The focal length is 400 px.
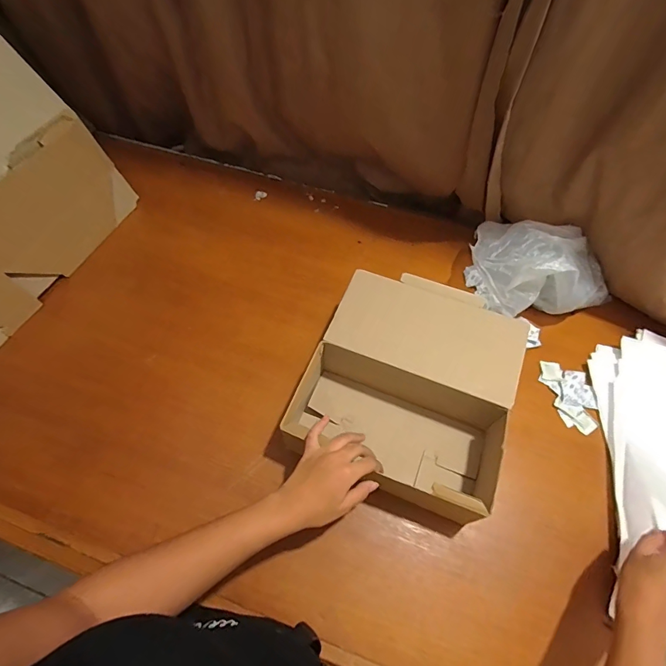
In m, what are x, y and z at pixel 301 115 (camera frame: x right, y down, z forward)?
(-0.062, -0.422, 0.770)

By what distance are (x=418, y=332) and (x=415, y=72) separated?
0.394 m

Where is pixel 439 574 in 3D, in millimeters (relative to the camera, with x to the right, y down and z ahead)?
(135, 306, 505)

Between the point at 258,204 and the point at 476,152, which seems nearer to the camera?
the point at 476,152

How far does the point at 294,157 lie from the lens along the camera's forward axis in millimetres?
867

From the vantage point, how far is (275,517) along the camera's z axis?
410 millimetres

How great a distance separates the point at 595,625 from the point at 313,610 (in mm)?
341

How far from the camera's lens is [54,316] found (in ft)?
2.353

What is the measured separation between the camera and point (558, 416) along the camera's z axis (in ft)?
2.037

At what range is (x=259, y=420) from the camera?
2.107ft

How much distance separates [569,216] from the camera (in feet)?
2.205

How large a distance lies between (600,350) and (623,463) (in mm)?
191

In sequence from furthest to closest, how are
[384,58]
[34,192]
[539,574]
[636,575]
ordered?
[34,192] > [384,58] > [539,574] > [636,575]

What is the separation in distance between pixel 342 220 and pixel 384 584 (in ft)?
2.179

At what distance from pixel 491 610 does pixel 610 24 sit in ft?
2.337

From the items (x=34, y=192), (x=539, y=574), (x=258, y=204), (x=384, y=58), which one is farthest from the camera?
(x=258, y=204)

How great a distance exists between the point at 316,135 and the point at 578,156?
47.6 centimetres

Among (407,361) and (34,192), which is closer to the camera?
(407,361)

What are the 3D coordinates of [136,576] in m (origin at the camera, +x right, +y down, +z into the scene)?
(-0.168, 0.208, 0.340)

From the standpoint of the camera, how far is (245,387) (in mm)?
662

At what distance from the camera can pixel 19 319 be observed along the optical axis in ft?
2.301

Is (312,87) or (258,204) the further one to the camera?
(258,204)

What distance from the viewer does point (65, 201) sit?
75.0cm
